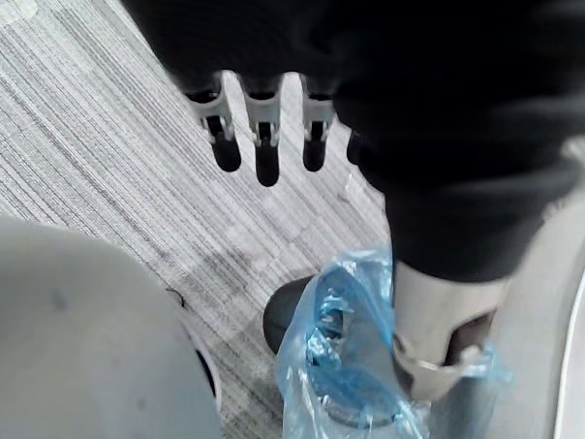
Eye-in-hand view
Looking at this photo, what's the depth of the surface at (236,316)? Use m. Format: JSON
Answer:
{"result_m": 0.555}
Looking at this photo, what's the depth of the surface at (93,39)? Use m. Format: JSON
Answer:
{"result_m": 0.593}
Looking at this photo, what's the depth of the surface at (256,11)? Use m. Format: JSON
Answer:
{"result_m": 0.056}
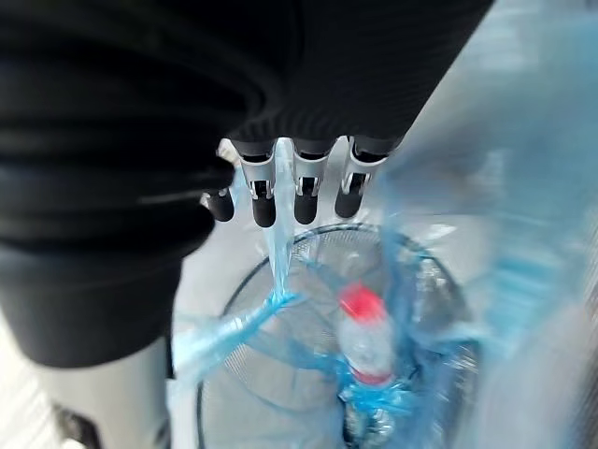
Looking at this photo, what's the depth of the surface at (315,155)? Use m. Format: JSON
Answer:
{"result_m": 0.136}
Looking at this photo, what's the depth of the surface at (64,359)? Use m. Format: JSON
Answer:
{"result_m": 0.063}
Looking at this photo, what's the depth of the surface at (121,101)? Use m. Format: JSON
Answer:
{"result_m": 0.045}
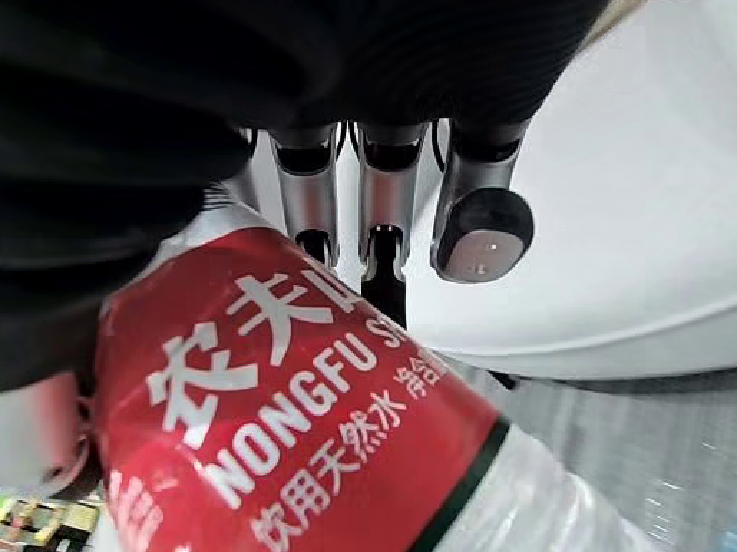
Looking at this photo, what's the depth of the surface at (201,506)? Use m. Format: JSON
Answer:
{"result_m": 0.062}
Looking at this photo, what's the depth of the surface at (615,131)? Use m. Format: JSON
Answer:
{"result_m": 0.456}
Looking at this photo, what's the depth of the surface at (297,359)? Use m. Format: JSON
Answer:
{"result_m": 0.072}
